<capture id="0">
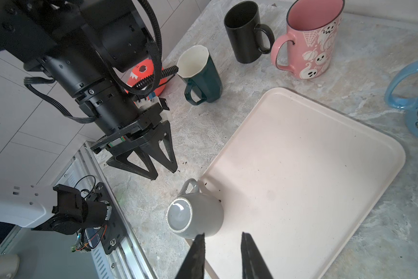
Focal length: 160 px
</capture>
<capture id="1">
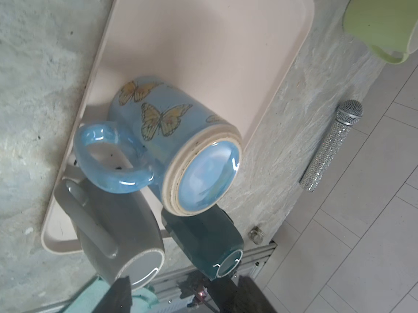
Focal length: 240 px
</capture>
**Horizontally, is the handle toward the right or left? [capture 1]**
left

